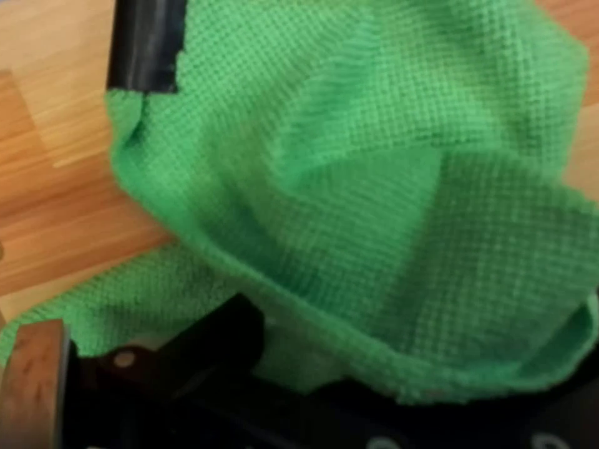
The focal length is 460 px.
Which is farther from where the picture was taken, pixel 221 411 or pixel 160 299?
pixel 160 299

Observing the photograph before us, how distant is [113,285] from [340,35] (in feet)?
0.334

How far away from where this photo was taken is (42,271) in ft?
0.510

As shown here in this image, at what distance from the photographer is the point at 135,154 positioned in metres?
0.134

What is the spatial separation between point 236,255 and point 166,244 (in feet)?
0.122

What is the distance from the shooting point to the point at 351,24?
126mm

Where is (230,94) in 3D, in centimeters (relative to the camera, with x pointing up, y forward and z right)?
(3.8, 13.1, -2.0)

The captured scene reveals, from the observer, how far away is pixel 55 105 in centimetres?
14.3

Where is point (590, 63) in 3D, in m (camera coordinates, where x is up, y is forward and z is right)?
(0.045, 0.130, 0.080)

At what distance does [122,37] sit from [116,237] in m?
0.063

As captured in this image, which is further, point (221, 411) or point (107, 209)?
point (107, 209)

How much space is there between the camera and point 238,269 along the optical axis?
11.7cm

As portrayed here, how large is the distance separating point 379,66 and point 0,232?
0.136 meters

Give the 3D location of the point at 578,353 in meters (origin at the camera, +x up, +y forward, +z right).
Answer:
(-0.026, 0.096, 0.057)

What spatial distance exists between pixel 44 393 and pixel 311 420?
5.1 centimetres

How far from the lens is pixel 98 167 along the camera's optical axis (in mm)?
146

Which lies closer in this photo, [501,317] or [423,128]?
[501,317]

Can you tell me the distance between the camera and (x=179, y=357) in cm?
10.3

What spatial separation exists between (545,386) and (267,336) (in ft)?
0.218

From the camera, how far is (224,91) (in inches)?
5.19

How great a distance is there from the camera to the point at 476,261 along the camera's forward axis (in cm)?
10.3
